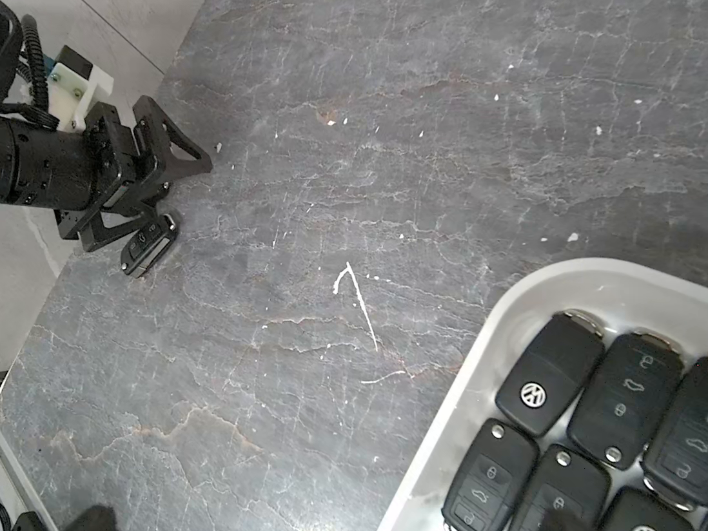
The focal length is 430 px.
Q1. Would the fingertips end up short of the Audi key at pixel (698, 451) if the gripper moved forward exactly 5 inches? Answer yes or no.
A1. no

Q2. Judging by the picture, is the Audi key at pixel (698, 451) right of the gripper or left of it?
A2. right

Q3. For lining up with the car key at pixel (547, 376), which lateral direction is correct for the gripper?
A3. right

